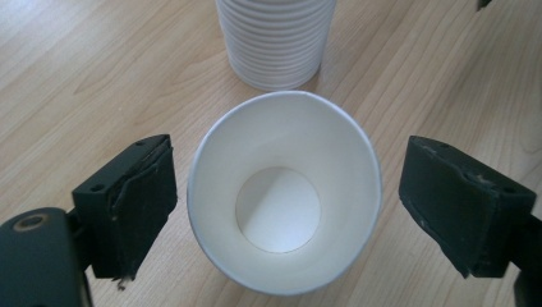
What's nearer the camera in this picture, the spot at pixel (64,221) or the single white paper cup located at (285,197)? Answer: Going with the spot at pixel (64,221).
Say the depth of the spot at pixel (437,189). Answer: About 8.0cm.
depth from camera for the spot at pixel (248,128) Answer: 12.5cm or so.
